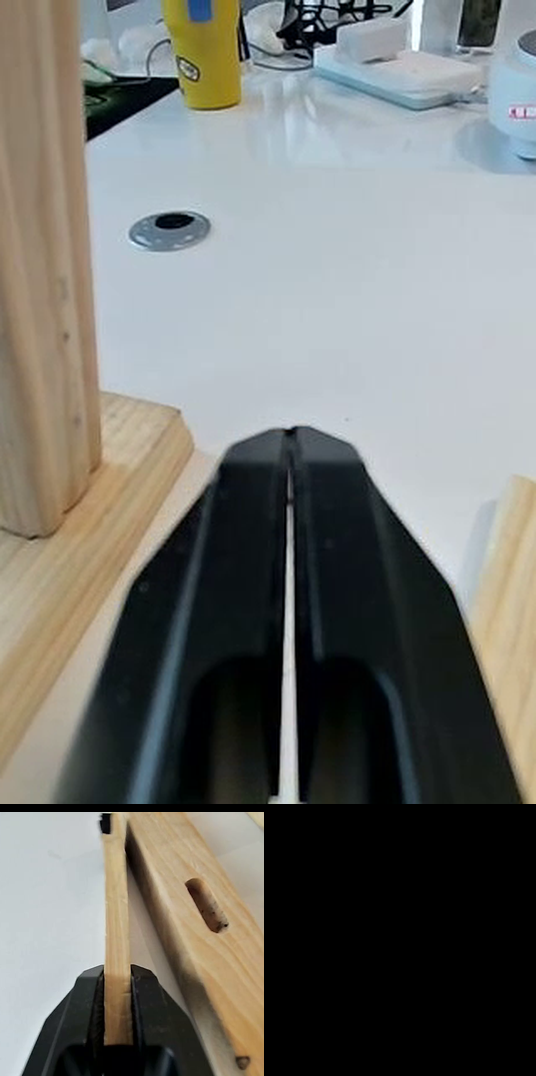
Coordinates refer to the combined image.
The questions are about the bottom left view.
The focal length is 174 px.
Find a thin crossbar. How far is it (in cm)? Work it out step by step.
Position in the image: (115, 911)
Opposite edges: (105, 926), (128, 926)
Apparent size = 128 - 105 = 23 px
Real size ≈ 1.1 cm
Distance from the camera = focal length · real size / apparent size = 174 · 1.1 / 23 = 8.3 cm
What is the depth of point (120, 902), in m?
0.088
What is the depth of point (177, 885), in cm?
9.0
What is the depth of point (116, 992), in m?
0.071
